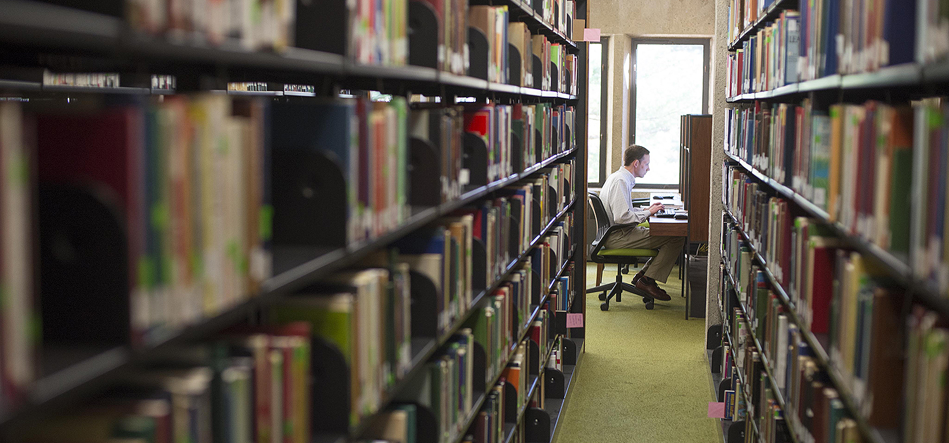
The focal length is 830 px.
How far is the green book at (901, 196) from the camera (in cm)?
144.9
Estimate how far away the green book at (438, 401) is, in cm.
201.0
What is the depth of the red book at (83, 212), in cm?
81.8
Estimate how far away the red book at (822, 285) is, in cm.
203.5
